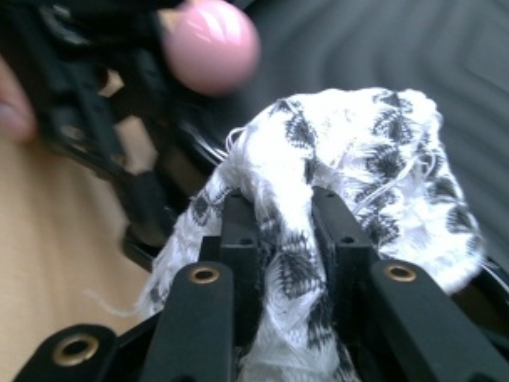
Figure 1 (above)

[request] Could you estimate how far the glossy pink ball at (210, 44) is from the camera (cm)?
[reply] About 13.7 centimetres.
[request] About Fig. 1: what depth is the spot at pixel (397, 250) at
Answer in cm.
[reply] About 9.6 centimetres.
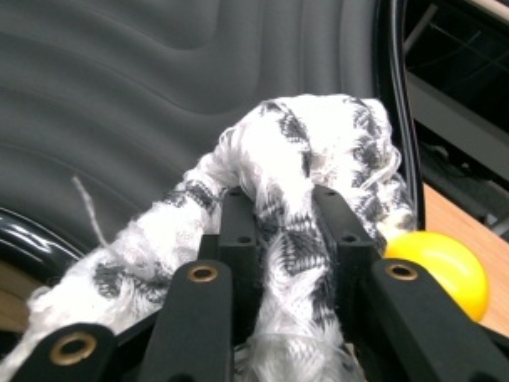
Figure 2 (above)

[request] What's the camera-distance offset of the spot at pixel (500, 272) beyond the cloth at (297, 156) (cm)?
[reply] About 25.4 centimetres.
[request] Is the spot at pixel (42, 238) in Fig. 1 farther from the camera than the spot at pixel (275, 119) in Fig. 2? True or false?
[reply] True.
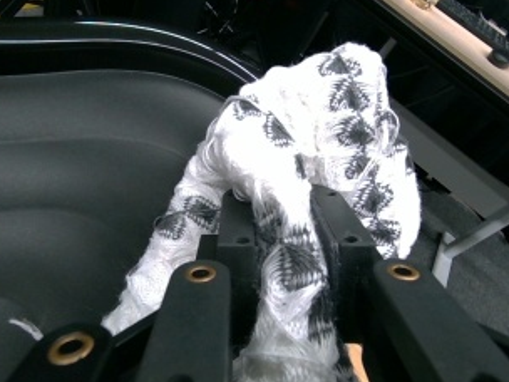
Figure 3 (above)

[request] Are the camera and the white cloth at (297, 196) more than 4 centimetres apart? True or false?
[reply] True.
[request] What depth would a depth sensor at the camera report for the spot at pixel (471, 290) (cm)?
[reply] About 151.3 centimetres.
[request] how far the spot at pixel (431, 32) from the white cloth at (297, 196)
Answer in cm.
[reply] About 91.2 centimetres.
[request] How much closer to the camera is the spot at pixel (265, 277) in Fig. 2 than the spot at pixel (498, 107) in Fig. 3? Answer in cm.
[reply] 68.0 centimetres.
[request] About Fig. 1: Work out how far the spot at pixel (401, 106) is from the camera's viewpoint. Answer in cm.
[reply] About 11.6 centimetres.
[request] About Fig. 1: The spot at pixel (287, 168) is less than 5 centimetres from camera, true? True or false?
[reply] False.
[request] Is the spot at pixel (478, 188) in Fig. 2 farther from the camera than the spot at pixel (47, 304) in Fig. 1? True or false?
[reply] True.
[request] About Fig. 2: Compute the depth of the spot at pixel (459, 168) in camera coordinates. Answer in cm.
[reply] About 183.7 centimetres.
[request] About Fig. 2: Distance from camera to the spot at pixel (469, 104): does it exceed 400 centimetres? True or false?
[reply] False.
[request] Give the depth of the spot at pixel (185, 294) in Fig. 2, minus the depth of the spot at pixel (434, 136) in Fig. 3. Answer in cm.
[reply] -135.4 centimetres.
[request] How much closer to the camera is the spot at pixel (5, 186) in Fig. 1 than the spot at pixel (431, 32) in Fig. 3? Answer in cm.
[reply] 62.9 centimetres.
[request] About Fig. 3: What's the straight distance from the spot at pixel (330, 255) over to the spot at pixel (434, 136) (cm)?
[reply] About 151.9 centimetres.
